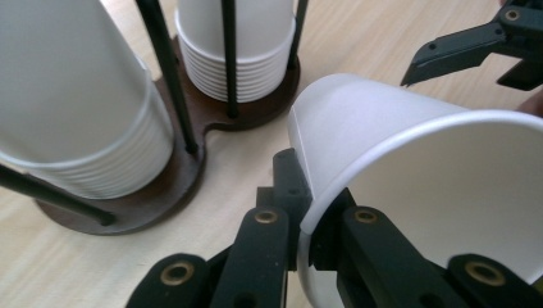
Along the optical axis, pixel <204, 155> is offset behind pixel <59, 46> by 10.4 cm.
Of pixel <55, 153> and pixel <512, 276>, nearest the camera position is pixel <512, 276>.
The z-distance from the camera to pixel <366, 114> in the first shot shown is 8.3 cm.
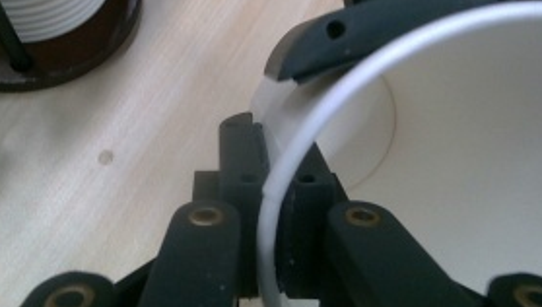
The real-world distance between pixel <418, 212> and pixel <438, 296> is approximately 11.4 cm.
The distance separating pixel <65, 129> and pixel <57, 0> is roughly 5.2 cm.
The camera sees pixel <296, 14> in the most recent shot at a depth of 21.4 cm.
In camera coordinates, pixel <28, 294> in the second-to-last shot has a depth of 15.4 cm.
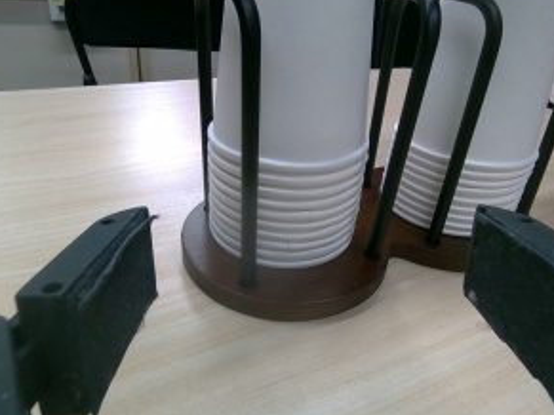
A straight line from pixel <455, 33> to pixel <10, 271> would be 23.9 cm long.
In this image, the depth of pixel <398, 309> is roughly 19.2 cm.
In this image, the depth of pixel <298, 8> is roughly 14.3 cm.
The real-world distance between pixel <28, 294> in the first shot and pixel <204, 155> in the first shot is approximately 12.3 cm.
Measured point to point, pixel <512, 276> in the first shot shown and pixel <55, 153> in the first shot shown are 15.0 cm apart.
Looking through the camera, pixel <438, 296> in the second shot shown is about 5.7 cm away.
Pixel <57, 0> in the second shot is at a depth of 14.2 cm.
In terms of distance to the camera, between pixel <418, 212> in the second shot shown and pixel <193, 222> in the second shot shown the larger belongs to pixel <418, 212> in the second shot shown.
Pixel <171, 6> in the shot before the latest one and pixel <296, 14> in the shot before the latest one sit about 6.3 cm from each other.
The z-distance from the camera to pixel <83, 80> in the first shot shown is 9.8 cm.
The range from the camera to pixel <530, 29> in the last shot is 17.7 cm.
